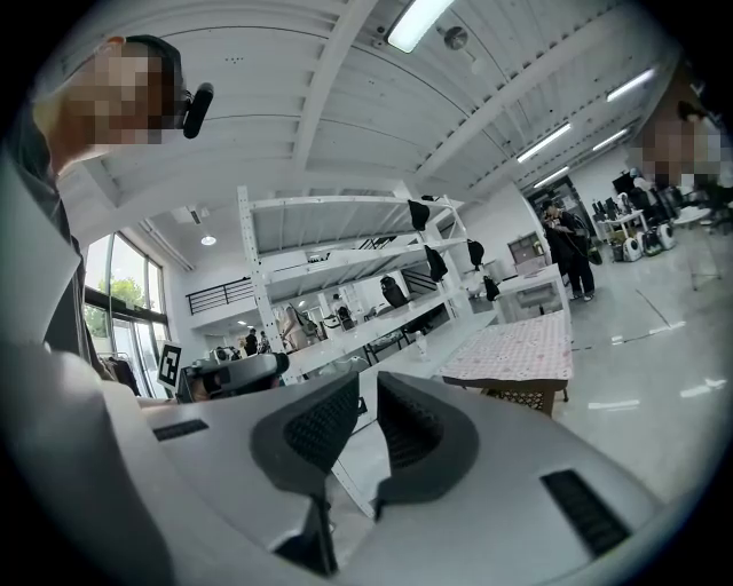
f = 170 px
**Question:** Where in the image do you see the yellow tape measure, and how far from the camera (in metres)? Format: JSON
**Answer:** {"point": null, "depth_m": null}

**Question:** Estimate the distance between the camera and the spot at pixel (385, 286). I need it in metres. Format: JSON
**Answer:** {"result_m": 2.38}

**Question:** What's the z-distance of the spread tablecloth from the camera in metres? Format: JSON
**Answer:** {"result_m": 0.73}

